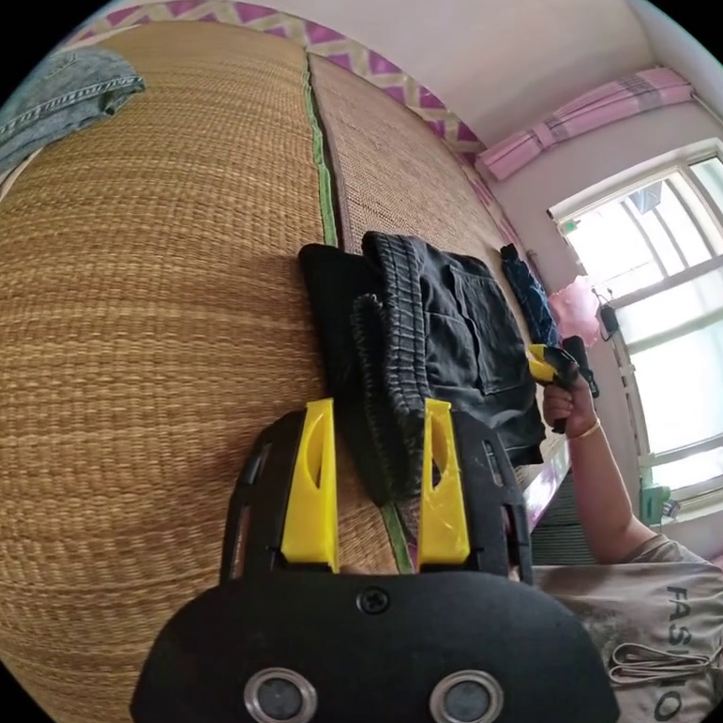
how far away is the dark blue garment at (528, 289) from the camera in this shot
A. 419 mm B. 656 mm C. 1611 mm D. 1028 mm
D
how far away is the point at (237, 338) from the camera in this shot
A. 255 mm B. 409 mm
A
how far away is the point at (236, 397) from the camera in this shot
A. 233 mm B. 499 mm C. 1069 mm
A
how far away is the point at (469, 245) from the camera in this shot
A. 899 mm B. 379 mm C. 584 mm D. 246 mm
A
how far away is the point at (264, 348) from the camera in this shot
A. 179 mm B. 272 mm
B
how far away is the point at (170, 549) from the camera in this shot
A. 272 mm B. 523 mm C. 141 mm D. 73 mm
C
